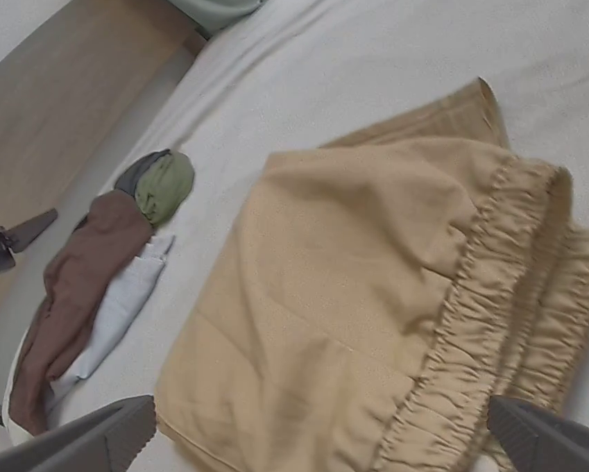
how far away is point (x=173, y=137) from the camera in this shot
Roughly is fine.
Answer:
Somewhere near 70 cm.
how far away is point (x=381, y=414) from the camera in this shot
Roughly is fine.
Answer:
Somewhere near 13 cm.
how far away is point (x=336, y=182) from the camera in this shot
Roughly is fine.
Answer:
Somewhere near 21 cm.
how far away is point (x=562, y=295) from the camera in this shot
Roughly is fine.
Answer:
Somewhere near 12 cm.
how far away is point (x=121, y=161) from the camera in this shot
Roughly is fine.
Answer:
Somewhere near 106 cm.
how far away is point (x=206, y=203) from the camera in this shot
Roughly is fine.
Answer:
Somewhere near 43 cm.
